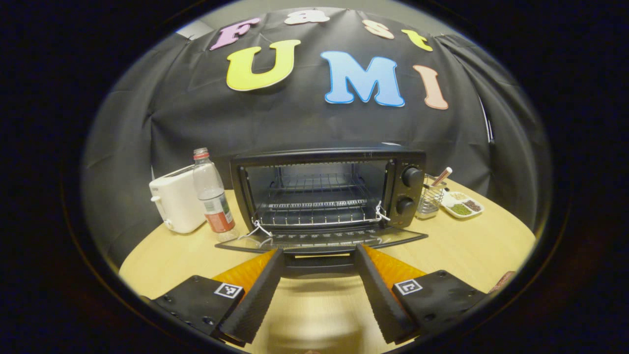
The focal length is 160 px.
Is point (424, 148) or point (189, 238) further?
point (424, 148)

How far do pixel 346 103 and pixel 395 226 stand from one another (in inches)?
20.97

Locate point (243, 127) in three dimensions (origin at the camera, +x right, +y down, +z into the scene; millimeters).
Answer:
(-287, -242, 556)

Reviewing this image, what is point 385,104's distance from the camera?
1.815 ft

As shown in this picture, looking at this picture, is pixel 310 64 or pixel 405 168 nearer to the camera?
pixel 405 168

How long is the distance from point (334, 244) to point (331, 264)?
0.514 ft

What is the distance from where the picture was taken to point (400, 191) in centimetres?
26.9

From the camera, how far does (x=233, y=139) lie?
1.862ft

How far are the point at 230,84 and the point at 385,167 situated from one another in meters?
0.690

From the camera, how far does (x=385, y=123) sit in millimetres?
578

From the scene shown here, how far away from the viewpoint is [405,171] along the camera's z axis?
254 mm

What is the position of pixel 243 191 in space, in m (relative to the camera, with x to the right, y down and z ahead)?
(-0.136, 0.026, 0.276)

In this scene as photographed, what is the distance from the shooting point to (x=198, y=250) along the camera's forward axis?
0.852ft

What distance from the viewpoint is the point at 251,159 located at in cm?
24.7

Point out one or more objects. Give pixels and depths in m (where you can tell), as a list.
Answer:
- white toaster [176,204]
- black electric oven [328,190]: 0.502 m
- wooden table [471,246]
- clear plastic bottle [212,194]
- white divided dish [462,204]
- small wire basket [431,199]

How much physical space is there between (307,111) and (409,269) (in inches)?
24.16

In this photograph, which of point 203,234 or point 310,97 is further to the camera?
point 310,97

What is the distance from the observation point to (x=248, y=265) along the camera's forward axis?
3.95 inches
